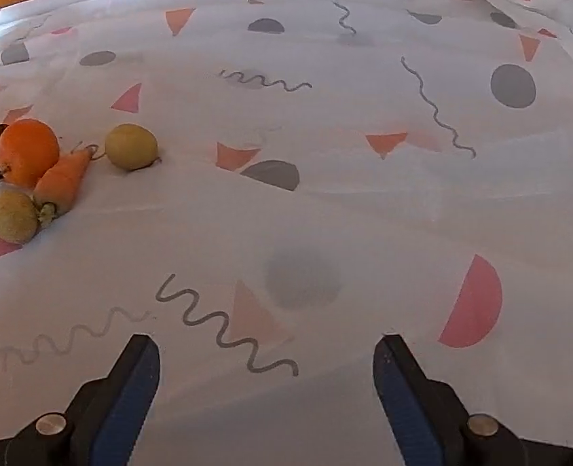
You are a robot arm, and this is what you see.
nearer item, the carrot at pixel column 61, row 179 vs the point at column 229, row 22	The carrot at pixel column 61, row 179
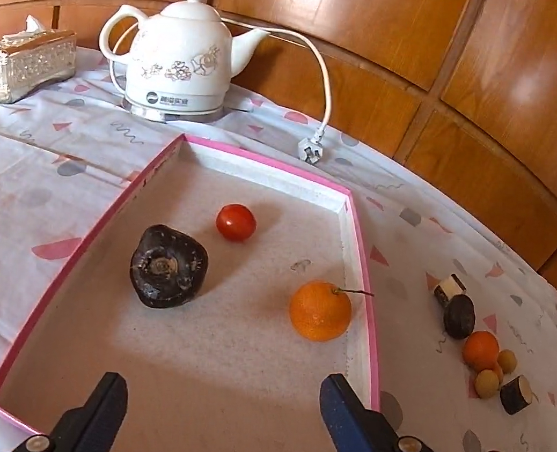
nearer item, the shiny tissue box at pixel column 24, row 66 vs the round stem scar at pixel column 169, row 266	The round stem scar
